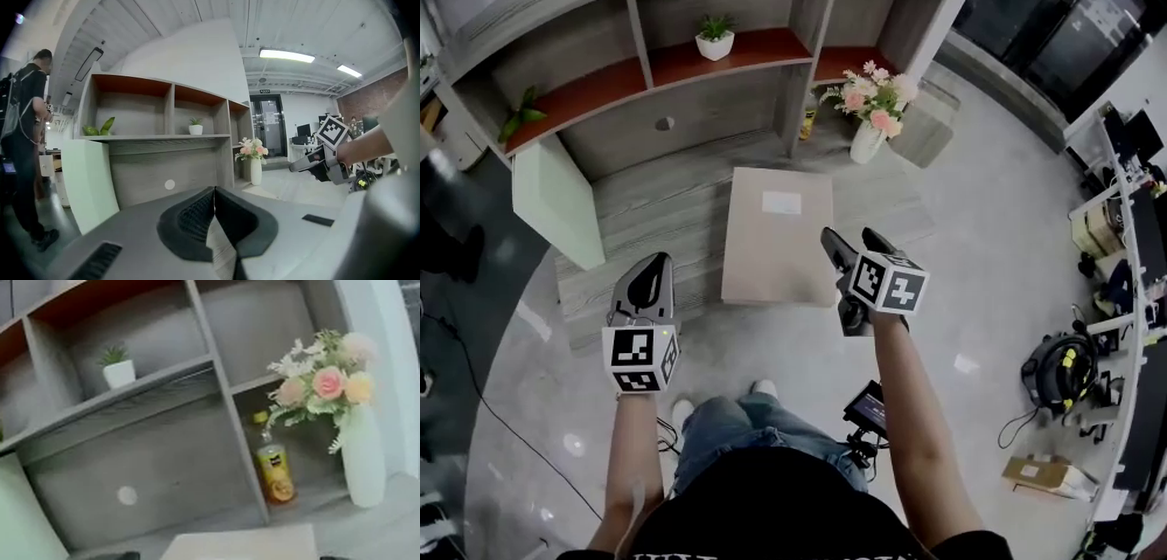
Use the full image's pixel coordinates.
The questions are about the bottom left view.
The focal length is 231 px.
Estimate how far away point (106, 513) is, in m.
0.55
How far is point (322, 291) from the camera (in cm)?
39.3
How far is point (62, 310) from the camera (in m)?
0.36
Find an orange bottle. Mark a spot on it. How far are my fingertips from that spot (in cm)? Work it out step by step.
Where the fingertips would meet: at (215, 556), depth ≈ 10.7 cm
Orange bottle: at (273, 468), depth ≈ 47.4 cm
Forward = object depth − fingertip depth = 47.4 − 10.7 = 36.7 cm
Right of the fingertips ≈ 9.6 cm
Down from the fingertips ≈ -0.9 cm
Straight-line distance = √(forward² + right² + down²) = √(36.7² + 9.6² + (-0.9)²) = 37.9 cm
